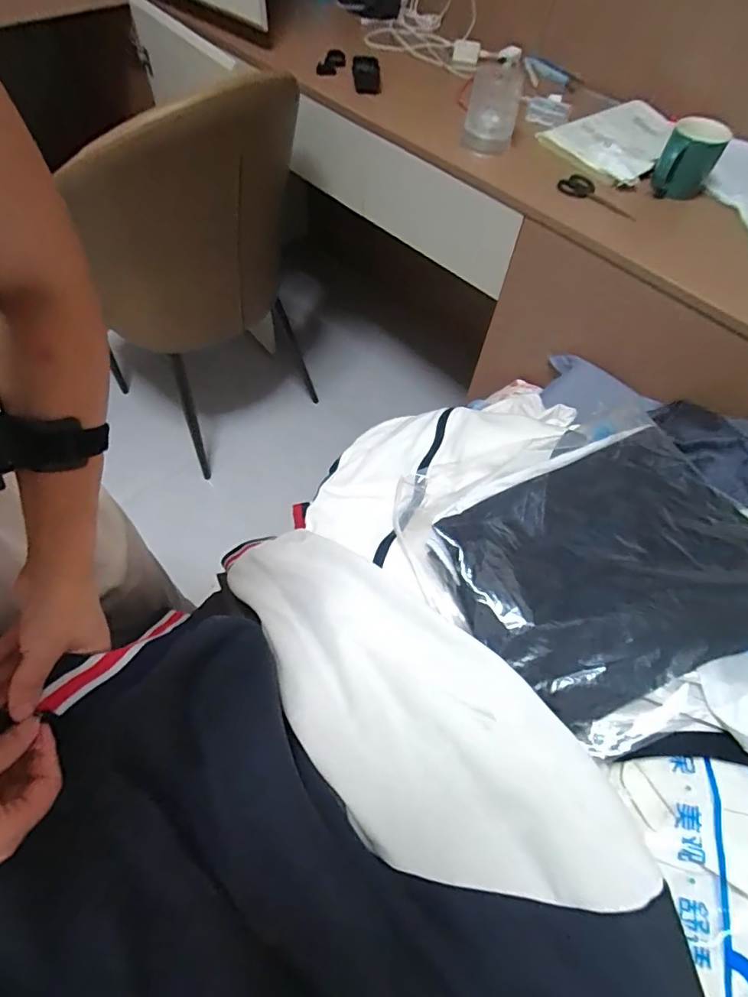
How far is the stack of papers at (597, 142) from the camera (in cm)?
88.2
